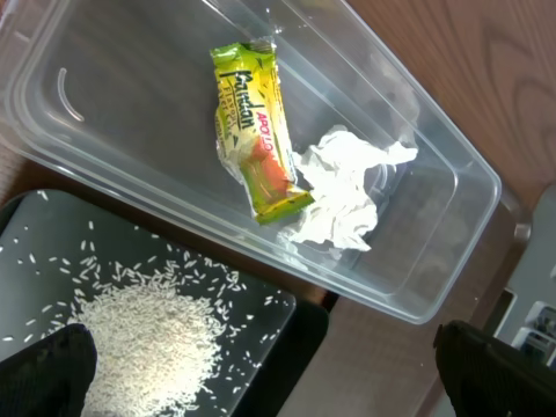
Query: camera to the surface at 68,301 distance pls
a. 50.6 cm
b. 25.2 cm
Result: b.
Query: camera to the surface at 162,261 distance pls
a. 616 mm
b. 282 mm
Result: b.
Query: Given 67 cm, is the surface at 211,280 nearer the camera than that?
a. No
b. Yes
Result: b.
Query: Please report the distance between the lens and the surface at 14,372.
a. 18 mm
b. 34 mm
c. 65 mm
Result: c.
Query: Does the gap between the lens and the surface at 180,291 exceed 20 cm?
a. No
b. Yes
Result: b.
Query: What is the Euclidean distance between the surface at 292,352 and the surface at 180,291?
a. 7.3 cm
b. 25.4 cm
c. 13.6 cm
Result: c.
